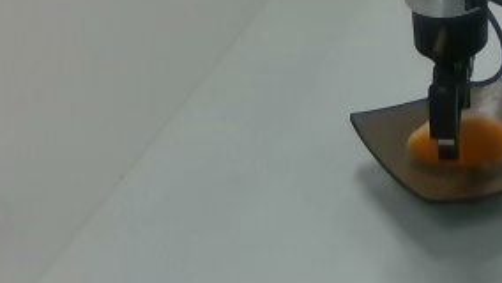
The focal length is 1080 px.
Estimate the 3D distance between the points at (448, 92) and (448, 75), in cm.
3.1
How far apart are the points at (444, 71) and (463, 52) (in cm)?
2.9
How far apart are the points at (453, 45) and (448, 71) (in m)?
0.031
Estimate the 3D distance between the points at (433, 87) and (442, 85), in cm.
0.9
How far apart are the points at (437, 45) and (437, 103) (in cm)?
5.8
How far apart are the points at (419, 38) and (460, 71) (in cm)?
5.8
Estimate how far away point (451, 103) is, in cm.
107.2
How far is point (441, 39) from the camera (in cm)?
106.4
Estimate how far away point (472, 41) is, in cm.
106.7
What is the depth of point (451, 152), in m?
1.132
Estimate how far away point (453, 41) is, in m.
1.062
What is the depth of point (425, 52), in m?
1.086
